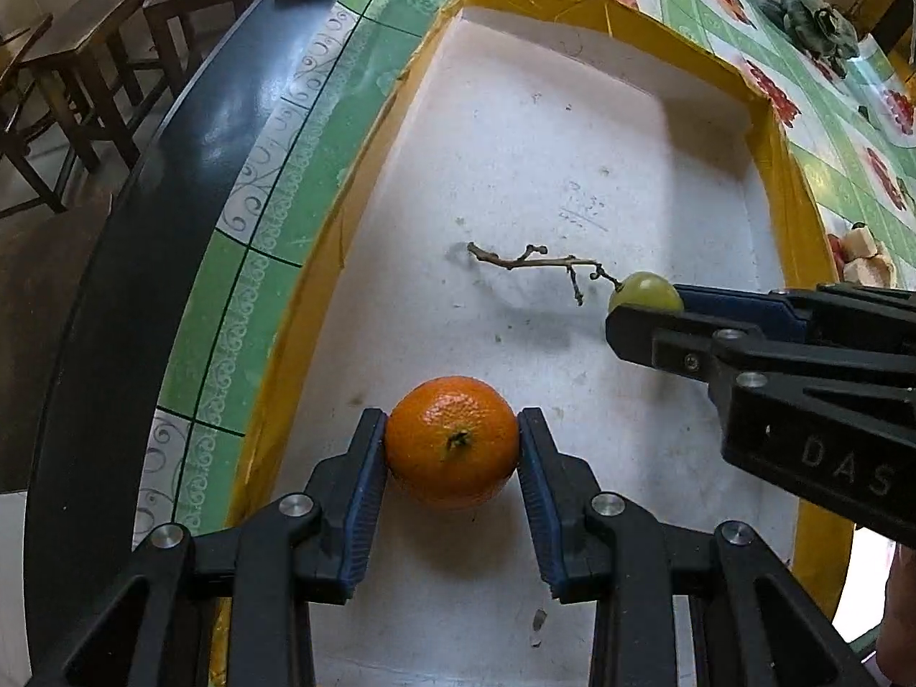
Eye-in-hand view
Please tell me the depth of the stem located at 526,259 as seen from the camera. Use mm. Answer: about 158 millimetres
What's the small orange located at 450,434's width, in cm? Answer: about 3.4 centimetres
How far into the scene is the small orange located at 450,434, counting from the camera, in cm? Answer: about 10.3 centimetres
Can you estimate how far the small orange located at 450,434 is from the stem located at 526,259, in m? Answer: about 0.078 metres
